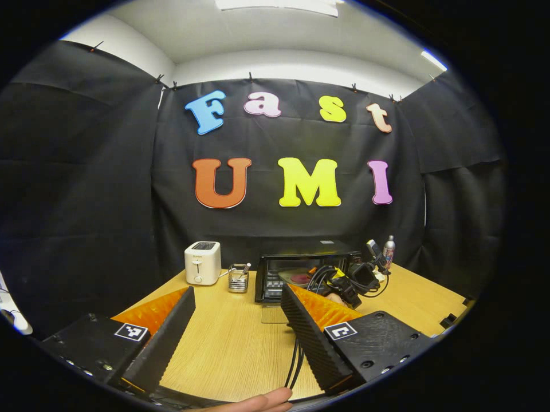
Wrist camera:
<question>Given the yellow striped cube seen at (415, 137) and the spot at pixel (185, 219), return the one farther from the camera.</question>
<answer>no yellow striped cube in this image</answer>
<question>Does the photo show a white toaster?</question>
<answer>yes</answer>
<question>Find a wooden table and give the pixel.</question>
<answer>(230, 343)</answer>
